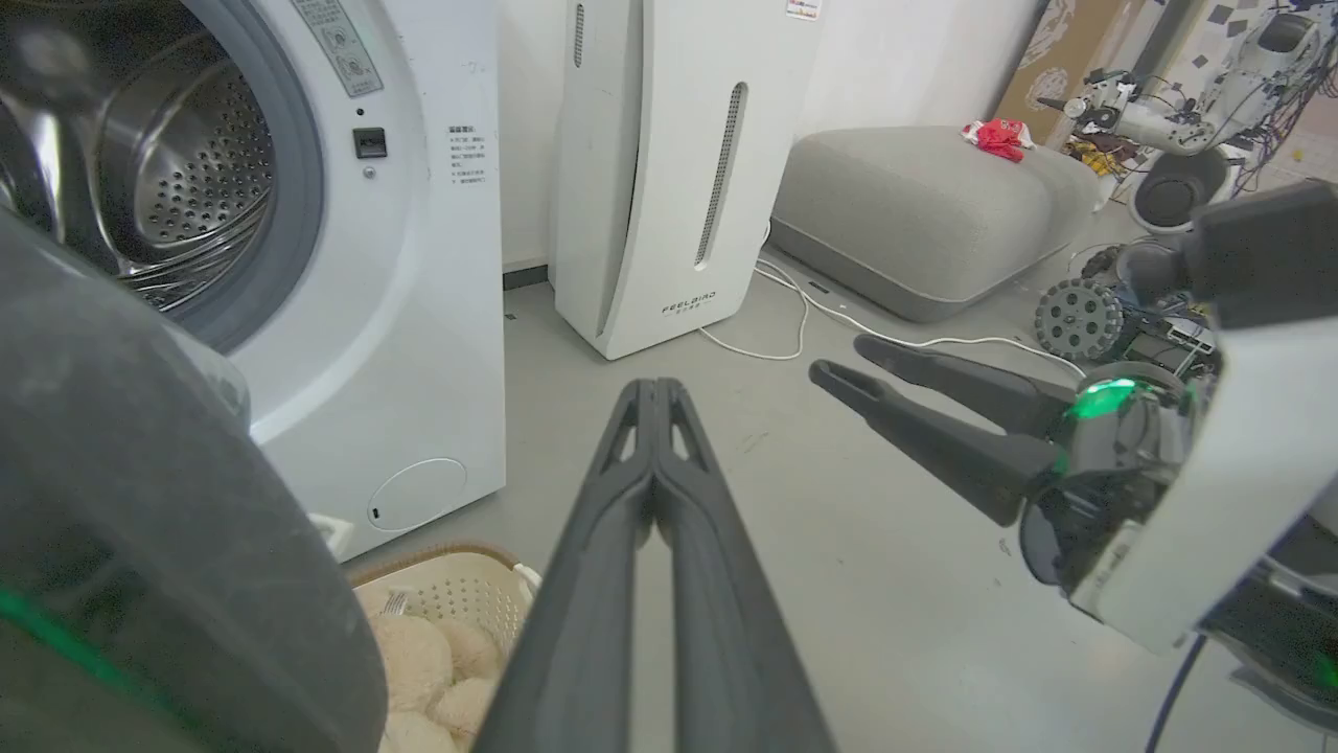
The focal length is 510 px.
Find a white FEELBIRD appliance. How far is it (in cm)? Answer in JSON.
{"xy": [690, 69], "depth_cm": 69.1}
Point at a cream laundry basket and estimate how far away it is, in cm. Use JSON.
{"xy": [462, 582], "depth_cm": 50.4}
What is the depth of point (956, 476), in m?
0.164
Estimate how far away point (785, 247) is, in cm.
145.7
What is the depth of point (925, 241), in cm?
118.2
